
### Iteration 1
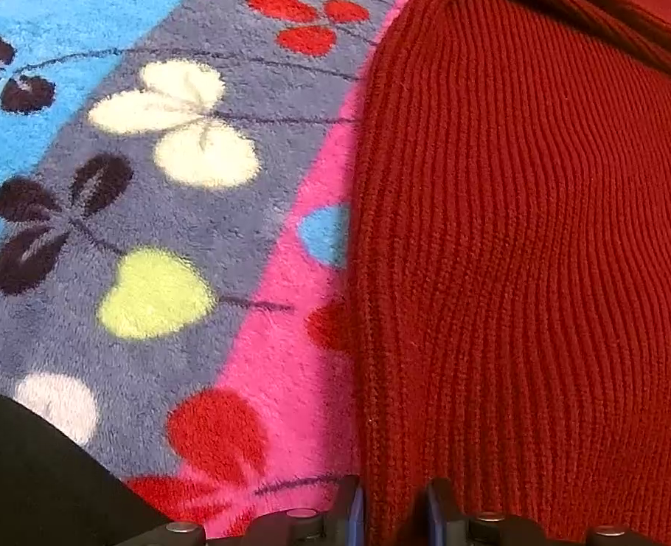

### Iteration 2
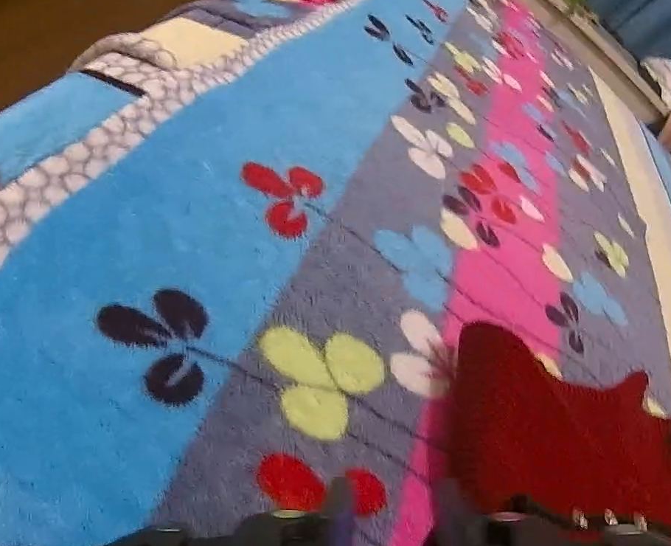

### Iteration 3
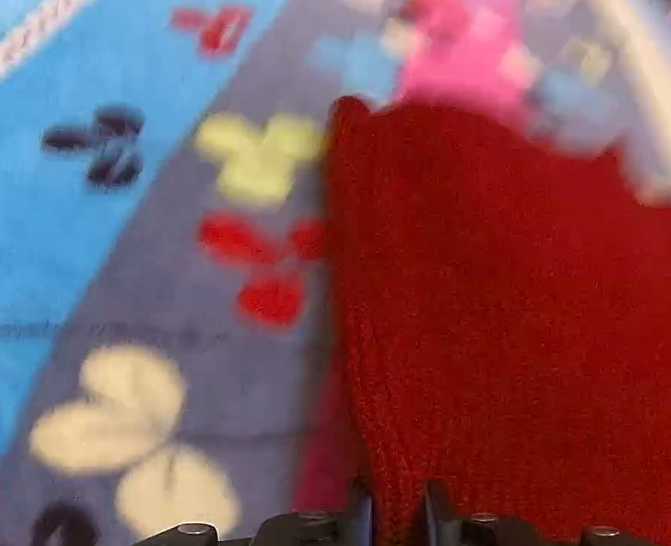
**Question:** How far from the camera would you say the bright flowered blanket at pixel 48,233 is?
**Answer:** 20.0 cm.

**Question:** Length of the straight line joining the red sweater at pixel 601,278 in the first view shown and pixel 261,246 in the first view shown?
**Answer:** 13.3 cm.

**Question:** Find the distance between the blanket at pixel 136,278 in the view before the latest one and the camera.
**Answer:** 23.2 cm.

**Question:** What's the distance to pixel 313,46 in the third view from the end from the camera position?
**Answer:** 25.2 cm.

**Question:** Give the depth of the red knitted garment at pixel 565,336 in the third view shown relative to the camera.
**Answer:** 23.6 cm.

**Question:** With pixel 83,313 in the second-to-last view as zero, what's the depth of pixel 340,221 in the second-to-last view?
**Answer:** 12.3 cm.

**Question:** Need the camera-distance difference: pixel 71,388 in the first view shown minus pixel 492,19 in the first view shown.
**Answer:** -12.6 cm.

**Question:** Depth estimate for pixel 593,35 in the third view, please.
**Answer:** 62.3 cm.

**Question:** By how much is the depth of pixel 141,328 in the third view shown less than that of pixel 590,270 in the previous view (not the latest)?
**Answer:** 32.9 cm.

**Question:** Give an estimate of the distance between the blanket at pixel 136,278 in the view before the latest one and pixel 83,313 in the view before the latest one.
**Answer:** 3.1 cm.

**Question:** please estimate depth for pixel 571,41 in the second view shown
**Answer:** 165.8 cm.

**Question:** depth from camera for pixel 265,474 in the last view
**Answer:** 18.2 cm.

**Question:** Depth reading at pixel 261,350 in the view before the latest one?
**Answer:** 24.7 cm.

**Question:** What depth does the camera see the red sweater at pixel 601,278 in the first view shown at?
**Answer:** 20.3 cm.

